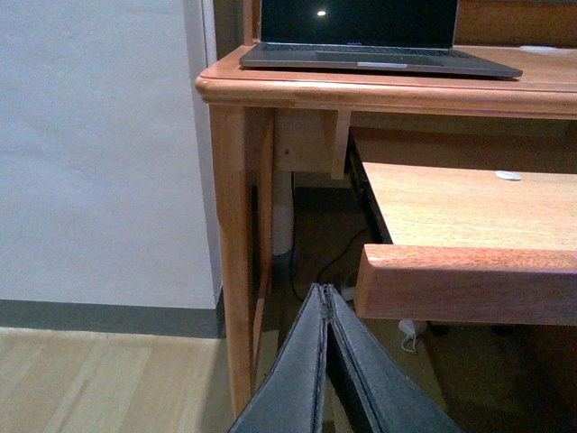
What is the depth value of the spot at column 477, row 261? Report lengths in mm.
208 millimeters
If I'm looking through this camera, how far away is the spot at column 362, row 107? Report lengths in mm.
346 millimeters
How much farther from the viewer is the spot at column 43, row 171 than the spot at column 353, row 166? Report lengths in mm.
355 millimeters
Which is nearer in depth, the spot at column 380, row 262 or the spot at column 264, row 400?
the spot at column 264, row 400
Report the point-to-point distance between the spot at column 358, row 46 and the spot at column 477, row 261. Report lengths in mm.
441 millimeters
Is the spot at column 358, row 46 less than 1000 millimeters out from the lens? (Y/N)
Y
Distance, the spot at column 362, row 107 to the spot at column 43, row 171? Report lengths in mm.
680 millimeters
